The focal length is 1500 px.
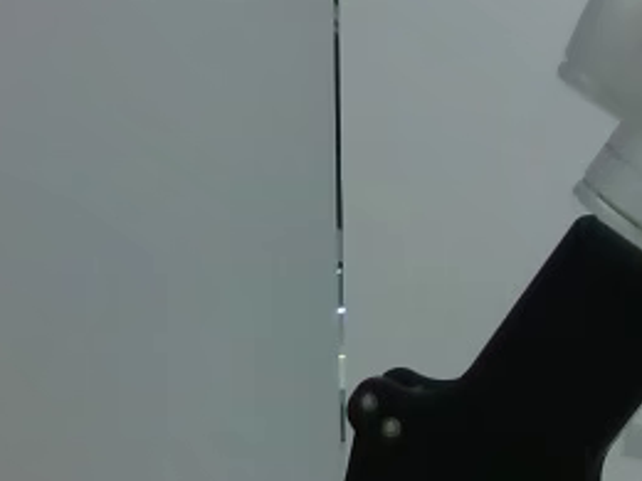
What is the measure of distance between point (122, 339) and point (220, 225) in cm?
11.9

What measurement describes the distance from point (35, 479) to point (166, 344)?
13.3cm

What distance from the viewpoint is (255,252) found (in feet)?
3.034

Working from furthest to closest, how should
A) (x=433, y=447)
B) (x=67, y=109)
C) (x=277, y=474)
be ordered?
(x=277, y=474) → (x=67, y=109) → (x=433, y=447)

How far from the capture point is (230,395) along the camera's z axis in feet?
2.899

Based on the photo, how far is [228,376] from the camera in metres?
0.884

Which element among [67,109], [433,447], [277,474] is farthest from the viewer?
[277,474]

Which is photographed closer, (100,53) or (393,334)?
(100,53)

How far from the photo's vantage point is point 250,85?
0.942 metres

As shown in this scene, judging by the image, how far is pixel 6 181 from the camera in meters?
0.744

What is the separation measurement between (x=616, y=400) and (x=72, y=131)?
47.0 cm

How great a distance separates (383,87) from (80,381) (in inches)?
13.16

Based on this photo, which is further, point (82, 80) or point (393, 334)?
point (393, 334)

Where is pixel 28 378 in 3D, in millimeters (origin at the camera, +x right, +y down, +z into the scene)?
(-146, 68, 739)

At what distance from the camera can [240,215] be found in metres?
0.914

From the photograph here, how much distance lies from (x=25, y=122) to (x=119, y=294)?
0.108 m

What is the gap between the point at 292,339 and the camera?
94.9cm

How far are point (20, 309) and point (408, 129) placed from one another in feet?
1.121

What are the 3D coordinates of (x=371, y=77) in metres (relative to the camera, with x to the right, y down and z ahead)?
(0.033, -0.107, 1.011)

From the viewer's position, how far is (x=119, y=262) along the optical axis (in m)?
0.812

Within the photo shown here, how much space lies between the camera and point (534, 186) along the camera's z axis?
0.946 meters

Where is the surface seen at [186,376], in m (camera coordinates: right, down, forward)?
(-0.076, 0.077, 0.848)

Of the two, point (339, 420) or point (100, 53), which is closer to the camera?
point (100, 53)
